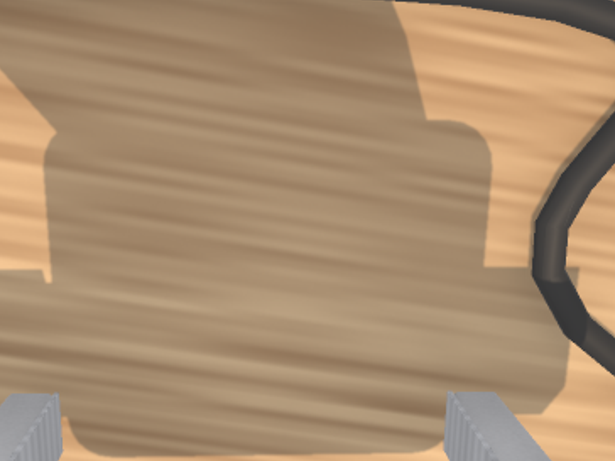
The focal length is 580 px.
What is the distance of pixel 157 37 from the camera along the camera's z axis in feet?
0.36

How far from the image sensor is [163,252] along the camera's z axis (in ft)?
0.39

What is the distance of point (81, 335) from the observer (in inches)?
4.81

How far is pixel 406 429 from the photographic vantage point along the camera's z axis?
13.5 centimetres

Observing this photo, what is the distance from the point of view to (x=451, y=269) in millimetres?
127
